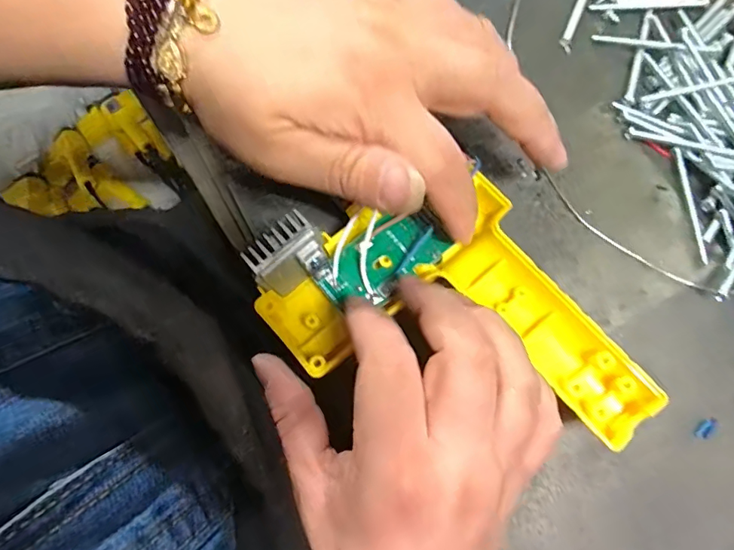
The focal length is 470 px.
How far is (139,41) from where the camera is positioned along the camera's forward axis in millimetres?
162

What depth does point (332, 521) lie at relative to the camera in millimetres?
159

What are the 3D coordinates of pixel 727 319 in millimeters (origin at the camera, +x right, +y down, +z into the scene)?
(176, 22, 228)

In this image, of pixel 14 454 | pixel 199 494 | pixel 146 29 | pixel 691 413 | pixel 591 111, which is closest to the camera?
pixel 14 454

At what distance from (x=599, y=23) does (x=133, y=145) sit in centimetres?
97.5

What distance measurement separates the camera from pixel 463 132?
0.241m

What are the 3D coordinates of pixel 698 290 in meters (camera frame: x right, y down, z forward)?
(0.162, 0.008, 0.228)

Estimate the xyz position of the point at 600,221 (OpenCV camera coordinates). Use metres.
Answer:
(0.116, -0.027, 0.233)

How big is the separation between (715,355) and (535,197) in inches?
4.52

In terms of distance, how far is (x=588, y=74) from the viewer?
25.6 centimetres

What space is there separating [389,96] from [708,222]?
0.182 m

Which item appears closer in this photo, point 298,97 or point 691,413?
point 298,97

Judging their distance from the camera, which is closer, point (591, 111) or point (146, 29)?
point (146, 29)

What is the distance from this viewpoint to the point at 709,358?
0.226 meters

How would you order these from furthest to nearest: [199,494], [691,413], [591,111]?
[591,111] > [691,413] > [199,494]

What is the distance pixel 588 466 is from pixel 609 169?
0.146 m

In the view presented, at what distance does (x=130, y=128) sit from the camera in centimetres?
101.7

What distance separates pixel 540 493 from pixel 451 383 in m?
0.095

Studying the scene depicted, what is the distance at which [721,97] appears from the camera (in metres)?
0.241

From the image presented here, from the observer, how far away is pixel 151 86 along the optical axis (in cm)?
17.5

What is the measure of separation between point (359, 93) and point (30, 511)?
0.485 feet

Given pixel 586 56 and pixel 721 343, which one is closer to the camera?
pixel 721 343

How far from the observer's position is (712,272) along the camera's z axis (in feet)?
0.754
